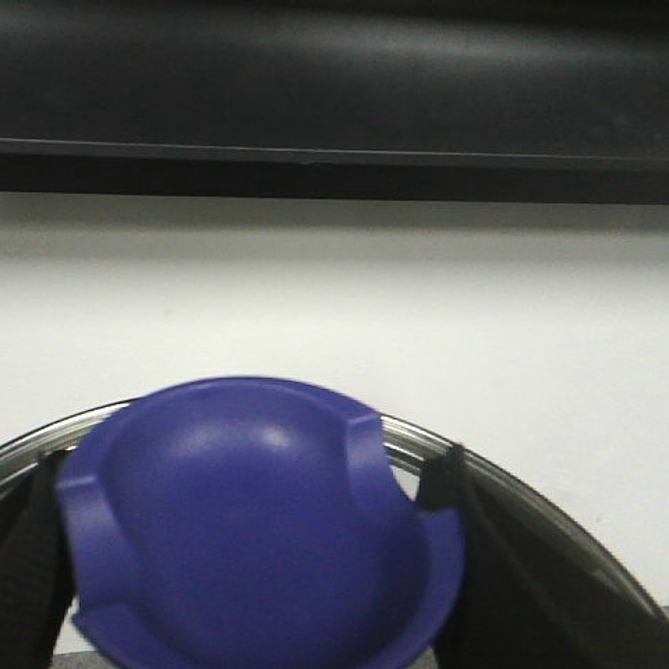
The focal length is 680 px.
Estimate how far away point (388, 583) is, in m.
0.098
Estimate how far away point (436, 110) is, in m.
0.333
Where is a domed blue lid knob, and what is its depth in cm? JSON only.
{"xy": [245, 535], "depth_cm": 11.0}
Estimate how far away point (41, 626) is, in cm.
9.2
